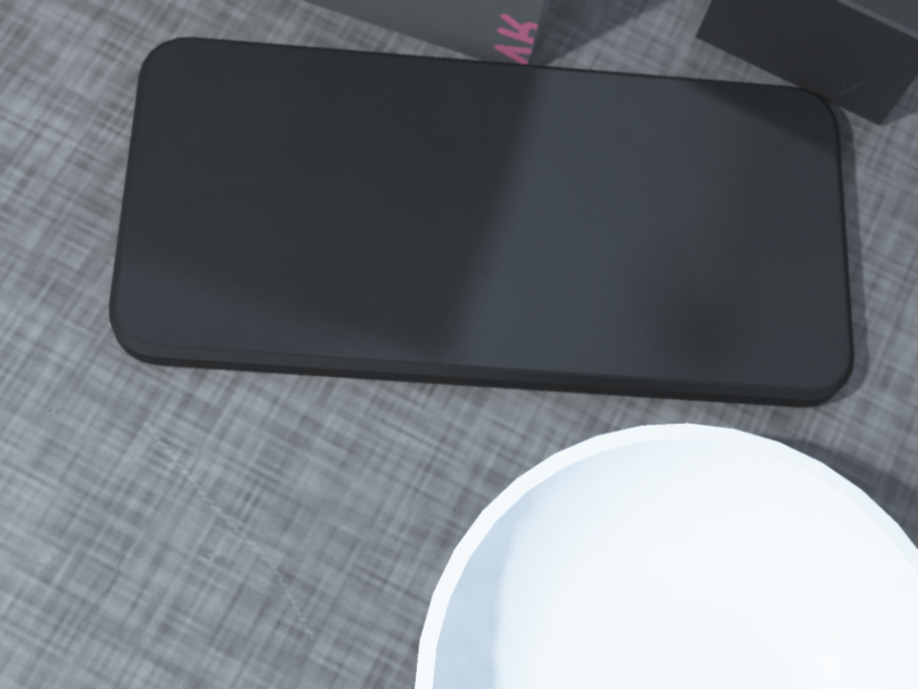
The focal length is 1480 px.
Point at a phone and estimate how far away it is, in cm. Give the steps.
Pixel: (482, 226)
Opposite edges: (122, 197), (847, 245)
Size in the image = √((847 - 122)² + (245 - 197)²) = 727 px
True size ≈ 15.4 cm
Depth = focal length · true size / size in the image = 1480 · 15.4 / 727 = 31.4 cm
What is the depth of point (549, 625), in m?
0.286
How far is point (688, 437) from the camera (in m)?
0.278
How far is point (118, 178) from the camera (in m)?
0.317
